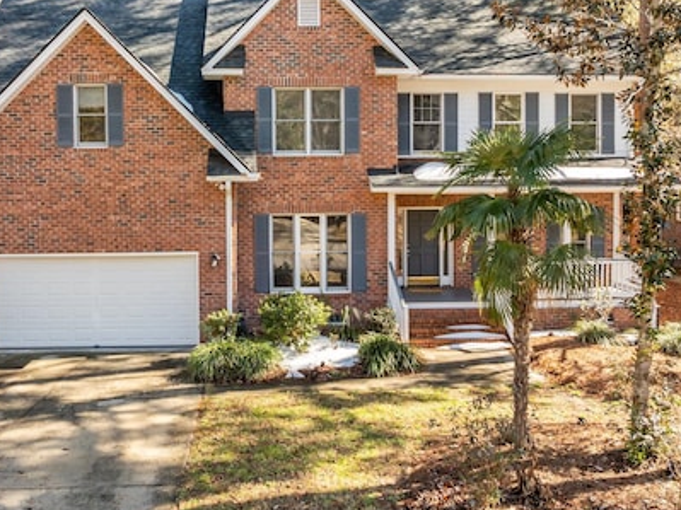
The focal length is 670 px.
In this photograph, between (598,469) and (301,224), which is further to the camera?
(301,224)

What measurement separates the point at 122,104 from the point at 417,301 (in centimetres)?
742

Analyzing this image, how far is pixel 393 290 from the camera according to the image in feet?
47.4

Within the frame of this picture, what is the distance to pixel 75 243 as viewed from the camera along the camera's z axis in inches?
520

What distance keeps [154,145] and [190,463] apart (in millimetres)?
7145

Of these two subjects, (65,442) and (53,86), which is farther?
(53,86)

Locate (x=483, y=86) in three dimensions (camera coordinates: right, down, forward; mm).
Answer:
(3338, -3976, 15794)

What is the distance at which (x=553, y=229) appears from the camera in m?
15.8

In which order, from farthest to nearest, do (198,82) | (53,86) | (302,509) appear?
(198,82)
(53,86)
(302,509)

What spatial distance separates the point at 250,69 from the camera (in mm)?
14266

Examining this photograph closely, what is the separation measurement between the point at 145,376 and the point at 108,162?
4389 mm

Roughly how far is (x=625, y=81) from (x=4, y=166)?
45.8 ft

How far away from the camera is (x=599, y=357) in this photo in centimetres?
1277

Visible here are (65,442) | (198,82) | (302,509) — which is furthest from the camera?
(198,82)

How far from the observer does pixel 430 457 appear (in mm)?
8352

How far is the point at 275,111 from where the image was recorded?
47.8 ft

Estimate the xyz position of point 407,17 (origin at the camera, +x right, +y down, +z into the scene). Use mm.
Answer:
(1709, -6127, 17067)

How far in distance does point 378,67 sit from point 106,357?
325 inches

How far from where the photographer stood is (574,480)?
25.3ft

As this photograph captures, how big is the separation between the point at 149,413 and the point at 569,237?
10436mm

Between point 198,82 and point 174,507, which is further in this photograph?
point 198,82

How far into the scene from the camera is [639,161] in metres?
8.02

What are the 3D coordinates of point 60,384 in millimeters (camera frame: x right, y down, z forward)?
(-4808, 2223, 11338)
